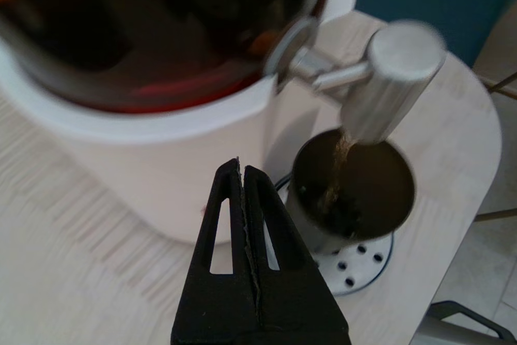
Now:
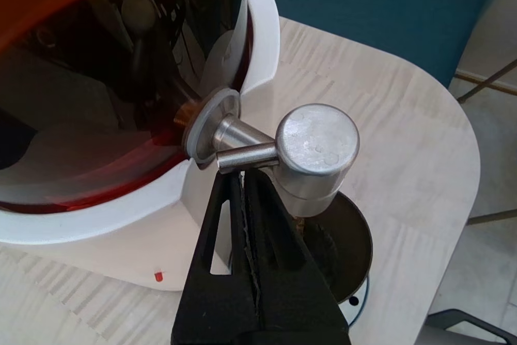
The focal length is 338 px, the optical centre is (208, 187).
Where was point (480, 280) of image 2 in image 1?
[476, 278]
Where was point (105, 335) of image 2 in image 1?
[131, 283]
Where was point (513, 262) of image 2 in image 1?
[509, 263]
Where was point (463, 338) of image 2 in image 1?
[457, 328]
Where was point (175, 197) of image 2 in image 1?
[261, 107]
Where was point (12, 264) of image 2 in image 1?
[39, 213]
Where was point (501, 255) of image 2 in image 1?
[497, 256]
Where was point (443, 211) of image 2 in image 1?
[463, 187]
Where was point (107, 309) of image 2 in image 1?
[133, 259]
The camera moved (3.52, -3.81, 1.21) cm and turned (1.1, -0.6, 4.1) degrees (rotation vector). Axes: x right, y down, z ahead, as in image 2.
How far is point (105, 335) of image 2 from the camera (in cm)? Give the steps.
Match in image 1: (131, 283)
Lens distortion: small
Corrected for the turn = (131, 283) rotated by (-1.1, 0.6, -4.1) degrees = (142, 295)
Shift in y = 295 - 335 = -40 px
Pixels from centre = 295 - 187 = 108 px
Depth = (focal length * move down - pixels from centre * move ahead) / shift = (338 * (-3.81) - 108 * 1.21) / (-40) = (-1287.78 - 130.68) / (-40) = -1418.46 / (-40) = 35.5 cm
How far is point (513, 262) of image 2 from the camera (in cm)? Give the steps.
Match in image 1: (509, 263)
Lens distortion: small
Corrected for the turn = (509, 263) rotated by (-1.1, 0.6, -4.1) degrees = (522, 248)
Shift in y = 248 - 262 = -14 px
Pixels from centre = 248 - 187 = 61 px
Depth = (focal length * move down - pixels from centre * move ahead) / shift = (338 * (-3.81) - 61 * 1.21) / (-14) = (-1287.78 - 73.81) / (-14) = -1361.59 / (-14) = 97.3 cm
